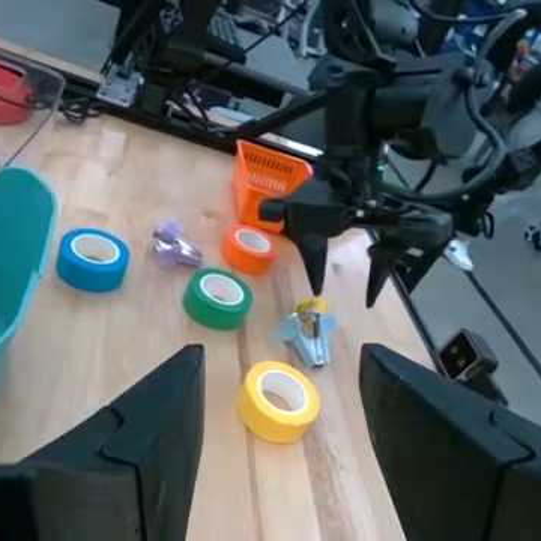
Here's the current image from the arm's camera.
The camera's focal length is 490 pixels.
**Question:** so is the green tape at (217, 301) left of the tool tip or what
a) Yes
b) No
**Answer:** a

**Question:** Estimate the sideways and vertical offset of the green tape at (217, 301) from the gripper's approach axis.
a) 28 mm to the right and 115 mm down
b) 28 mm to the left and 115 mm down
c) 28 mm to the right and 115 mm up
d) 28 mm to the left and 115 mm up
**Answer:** b

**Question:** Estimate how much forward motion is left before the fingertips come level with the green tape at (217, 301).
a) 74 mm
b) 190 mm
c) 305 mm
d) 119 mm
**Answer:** c

